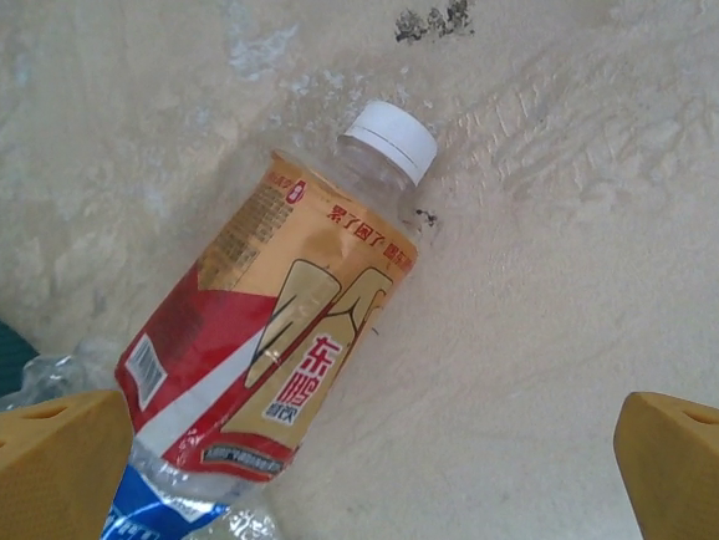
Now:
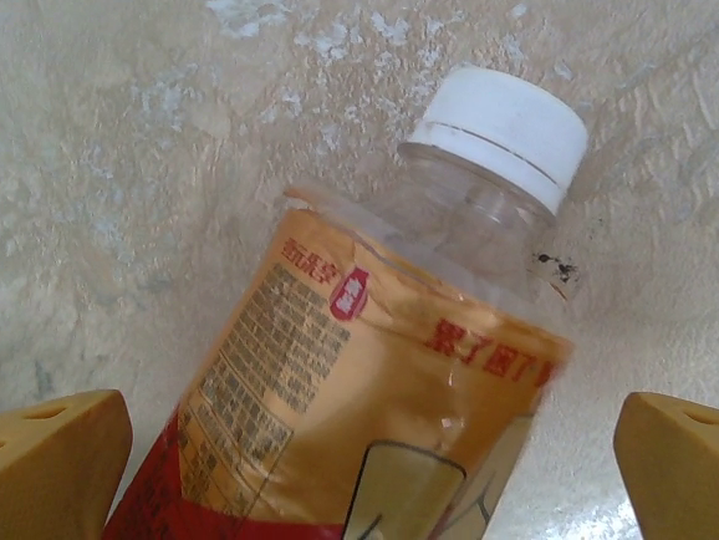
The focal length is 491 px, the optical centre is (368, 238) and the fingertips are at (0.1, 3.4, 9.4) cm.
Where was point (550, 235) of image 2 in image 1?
[423, 198]
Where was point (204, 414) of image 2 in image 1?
[214, 253]
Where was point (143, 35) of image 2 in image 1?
[189, 79]
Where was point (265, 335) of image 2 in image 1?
[252, 213]
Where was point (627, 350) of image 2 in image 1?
[468, 267]
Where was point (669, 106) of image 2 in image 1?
[485, 123]
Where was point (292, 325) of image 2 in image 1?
[267, 207]
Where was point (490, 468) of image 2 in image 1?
[357, 292]
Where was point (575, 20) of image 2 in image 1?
[434, 76]
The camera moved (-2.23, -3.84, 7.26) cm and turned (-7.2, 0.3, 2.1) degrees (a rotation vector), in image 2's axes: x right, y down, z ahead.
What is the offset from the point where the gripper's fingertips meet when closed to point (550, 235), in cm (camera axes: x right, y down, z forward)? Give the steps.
Same point in image 1: (423, 198)
Lens distortion: small
Without the rotation = (423, 198) rotated by (7.2, -0.3, -2.1) degrees = (419, 133)
Parallax in x = 419 - 550 = -131 px
Pixels from centre = 419 - 368 = 51 px
Depth = (focal length · move right - pixels from centre · move ahead) / parallax = (491 · (-2.23) - 51 · 7.26) / (-131) = (-1094.93 - 370.26) / (-131) = -1465.19 / (-131) = 11.2 cm
Right of the camera = (x - centre x) · depth / focal length = (550 - 368) · 11.2 / 491 = 4.2 cm
Down from the camera = (y - centre y) · depth / focal length = (235 - 238) · 11.2 / 491 = -0.1 cm
From the fingertips = (right, down, depth) - fingertips = (4.2, -0.1, 11.2) - (0.1, 3.4, 9.4) = (4.1, -3.5, 1.8) cm
Would the fingertips close on that exact spot? no
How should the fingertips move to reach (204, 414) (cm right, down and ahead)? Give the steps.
Same point in image 1: (214, 253)
Lens distortion: small
Without the rotation = (214, 253) rotated by (7.2, -0.3, -2.1) degrees = (210, 197)
Parallax in y = 197 - 414 = -217 px
Pixels from centre = 197 - 238 = -41 px
Depth = (focal length · move down - pixels from centre · move ahead) / parallax = (491 · (-3.84) - (-41) · 7.26) / (-217) = (-1885.44 - (-297.66)) / (-217) = -1587.78 / (-217) = 7.3 cm
Right of the camera = (x - centre x) · depth / focal length = (204 - 368) · 7.3 / 491 = -2.4 cm
Down from the camera = (y - centre y) · depth / focal length = (414 - 238) · 7.3 / 491 = 2.6 cm
From the fingertips = (right, down, depth) - fingertips = (-2.4, 2.6, 7.3) - (0.1, 3.4, 9.4) = (-2.5, -0.8, -2.1) cm
Would the fingertips close on that exact spot? maybe
